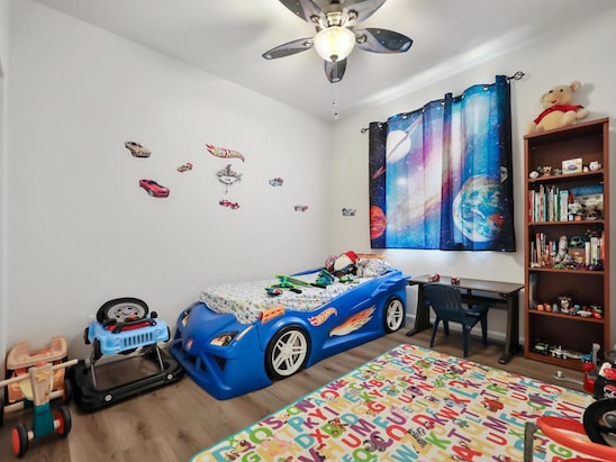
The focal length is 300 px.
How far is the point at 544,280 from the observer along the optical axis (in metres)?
2.72

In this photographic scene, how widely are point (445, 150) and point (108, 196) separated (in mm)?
3368

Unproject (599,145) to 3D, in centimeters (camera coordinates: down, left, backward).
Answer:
(-70, -240, -245)

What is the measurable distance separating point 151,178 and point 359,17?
220 centimetres

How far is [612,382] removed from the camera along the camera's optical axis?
1.86m

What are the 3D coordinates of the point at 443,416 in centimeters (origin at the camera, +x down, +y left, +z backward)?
(112, -82, -178)

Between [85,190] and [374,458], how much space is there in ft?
9.08

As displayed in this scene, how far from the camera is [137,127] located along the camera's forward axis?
2.69 metres

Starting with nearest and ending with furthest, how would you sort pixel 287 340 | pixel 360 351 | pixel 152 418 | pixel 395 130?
pixel 152 418 → pixel 287 340 → pixel 360 351 → pixel 395 130

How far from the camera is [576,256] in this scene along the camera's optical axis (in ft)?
8.14

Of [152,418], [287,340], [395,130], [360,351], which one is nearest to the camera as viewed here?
[152,418]

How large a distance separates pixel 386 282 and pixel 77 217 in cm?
292

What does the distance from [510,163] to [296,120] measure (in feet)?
8.57

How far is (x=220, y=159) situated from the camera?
3260mm

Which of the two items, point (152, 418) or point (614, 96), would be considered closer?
point (152, 418)

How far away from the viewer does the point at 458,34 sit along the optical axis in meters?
2.65

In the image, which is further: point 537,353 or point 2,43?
point 537,353

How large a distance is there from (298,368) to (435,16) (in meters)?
3.06

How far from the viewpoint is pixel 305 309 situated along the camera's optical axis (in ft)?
8.31

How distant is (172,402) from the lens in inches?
77.1

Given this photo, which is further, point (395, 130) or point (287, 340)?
point (395, 130)

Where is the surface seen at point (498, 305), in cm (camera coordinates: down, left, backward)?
(74, -189, -294)

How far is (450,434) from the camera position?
5.33 ft
